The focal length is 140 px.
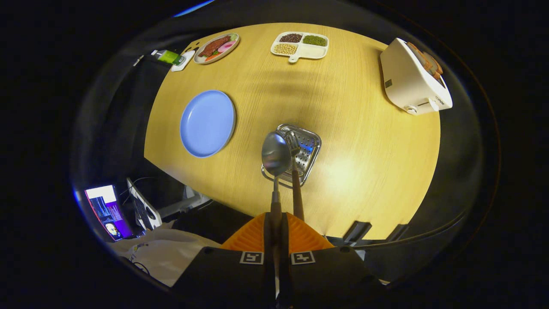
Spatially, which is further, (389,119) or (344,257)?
(389,119)

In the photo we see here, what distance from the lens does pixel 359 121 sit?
0.258 meters

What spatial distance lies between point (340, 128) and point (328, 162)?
8.8 cm

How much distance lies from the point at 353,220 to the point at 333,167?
0.166 m

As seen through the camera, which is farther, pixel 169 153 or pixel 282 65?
pixel 169 153

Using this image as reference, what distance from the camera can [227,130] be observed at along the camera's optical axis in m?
0.332

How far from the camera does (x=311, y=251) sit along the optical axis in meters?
0.068

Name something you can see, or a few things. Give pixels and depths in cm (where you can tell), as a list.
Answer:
- blue plate (207, 123): 34.8 cm
- wire cutlery holder (309, 148)
- brown-handled fork (296, 189)

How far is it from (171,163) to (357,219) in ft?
2.046

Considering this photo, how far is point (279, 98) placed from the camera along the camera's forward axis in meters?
0.298

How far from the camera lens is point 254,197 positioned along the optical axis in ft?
1.114

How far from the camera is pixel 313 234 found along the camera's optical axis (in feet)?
0.308

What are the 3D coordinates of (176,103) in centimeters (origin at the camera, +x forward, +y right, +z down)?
(38.5, -37.9, -24.3)

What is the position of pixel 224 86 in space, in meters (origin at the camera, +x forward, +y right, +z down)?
(0.331, -0.152, -0.243)

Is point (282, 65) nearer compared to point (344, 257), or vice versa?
point (344, 257)

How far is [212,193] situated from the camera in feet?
1.232

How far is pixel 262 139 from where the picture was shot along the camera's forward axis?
31.7cm

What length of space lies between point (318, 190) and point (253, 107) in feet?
0.887
